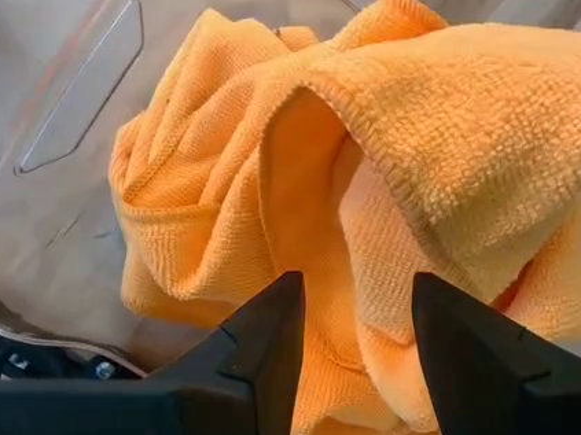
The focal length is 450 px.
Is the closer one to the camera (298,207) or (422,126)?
(422,126)

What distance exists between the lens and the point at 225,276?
16.6 cm

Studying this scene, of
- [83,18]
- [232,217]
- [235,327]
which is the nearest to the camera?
[235,327]

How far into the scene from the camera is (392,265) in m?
0.135

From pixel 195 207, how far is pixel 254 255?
37 mm

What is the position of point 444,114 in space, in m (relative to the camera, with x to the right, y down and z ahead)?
(0.039, -0.026, 0.109)

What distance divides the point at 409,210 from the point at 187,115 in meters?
0.121

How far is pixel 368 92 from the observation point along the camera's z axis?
10.7 centimetres

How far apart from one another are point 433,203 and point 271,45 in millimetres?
113

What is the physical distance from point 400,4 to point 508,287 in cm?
10.0

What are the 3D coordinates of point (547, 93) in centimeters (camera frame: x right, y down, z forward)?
(6.6, -3.2, 10.9)

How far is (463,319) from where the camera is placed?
0.076 m

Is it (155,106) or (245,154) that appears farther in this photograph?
(155,106)

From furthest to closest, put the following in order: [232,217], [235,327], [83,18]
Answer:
1. [83,18]
2. [232,217]
3. [235,327]

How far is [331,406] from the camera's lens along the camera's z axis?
0.171 m

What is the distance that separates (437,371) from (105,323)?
0.228 meters

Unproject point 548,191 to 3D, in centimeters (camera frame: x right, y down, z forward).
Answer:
(6.6, -0.7, 10.9)

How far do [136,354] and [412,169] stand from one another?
0.728 feet

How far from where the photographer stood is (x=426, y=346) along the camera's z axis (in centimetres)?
9.1

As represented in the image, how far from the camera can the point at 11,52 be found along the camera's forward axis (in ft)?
0.826

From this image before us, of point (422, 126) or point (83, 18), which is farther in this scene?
point (83, 18)

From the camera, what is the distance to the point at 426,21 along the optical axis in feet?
0.478

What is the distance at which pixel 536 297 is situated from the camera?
133 millimetres
